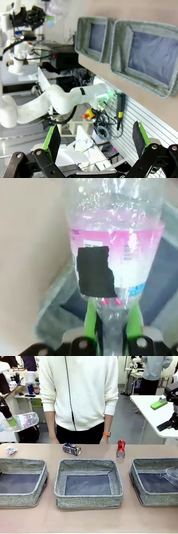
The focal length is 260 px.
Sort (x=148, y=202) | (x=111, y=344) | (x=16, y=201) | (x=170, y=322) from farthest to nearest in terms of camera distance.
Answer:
1. (x=170, y=322)
2. (x=16, y=201)
3. (x=111, y=344)
4. (x=148, y=202)

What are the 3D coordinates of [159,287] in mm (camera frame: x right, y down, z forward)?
(127, 37, 454)

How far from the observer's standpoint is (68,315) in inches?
18.41

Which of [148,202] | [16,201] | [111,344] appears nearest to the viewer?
[148,202]

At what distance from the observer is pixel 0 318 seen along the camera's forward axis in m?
0.487

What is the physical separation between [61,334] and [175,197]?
313 mm

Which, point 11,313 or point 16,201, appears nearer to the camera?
point 16,201

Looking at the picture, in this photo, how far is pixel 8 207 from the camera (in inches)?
16.93

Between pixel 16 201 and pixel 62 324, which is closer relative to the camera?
pixel 16 201

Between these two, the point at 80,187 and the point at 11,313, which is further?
the point at 11,313

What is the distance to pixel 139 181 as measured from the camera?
104mm

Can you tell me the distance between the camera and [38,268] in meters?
0.457

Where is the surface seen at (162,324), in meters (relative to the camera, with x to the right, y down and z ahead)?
(0.137, 0.110, 0.468)

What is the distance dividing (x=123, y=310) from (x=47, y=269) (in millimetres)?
347

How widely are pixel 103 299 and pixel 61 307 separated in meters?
0.354

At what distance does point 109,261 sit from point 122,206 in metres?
0.024

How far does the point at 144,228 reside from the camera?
10.8 cm

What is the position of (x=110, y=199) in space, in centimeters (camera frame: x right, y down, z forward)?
(0.9, -2.8, 10.6)

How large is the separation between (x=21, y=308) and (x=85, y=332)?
38.6 centimetres

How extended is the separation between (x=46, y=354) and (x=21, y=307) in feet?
1.290

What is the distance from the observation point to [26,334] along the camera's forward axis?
19.44 inches

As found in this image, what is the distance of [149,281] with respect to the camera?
0.453 meters

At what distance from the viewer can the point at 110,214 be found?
0.106m
